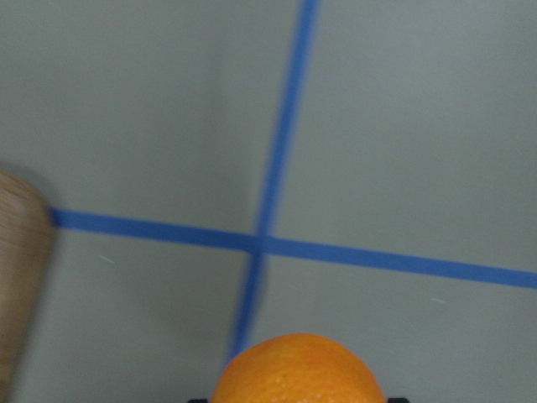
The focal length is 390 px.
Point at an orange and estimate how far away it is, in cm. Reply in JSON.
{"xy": [300, 367], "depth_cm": 14.0}
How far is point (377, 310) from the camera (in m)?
0.230
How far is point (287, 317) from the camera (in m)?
0.223
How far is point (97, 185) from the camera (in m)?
0.207
